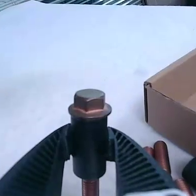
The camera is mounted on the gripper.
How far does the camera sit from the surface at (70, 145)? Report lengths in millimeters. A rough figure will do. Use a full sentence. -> The distance from the camera to the surface at (70, 145) is 125 mm.
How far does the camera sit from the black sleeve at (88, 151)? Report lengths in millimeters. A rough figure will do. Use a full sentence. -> The distance from the camera to the black sleeve at (88, 151) is 123 mm.
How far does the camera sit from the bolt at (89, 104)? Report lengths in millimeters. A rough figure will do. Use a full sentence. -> The distance from the camera to the bolt at (89, 104) is 118 mm.
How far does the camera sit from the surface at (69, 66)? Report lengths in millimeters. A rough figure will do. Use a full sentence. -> The distance from the camera to the surface at (69, 66) is 355 mm.
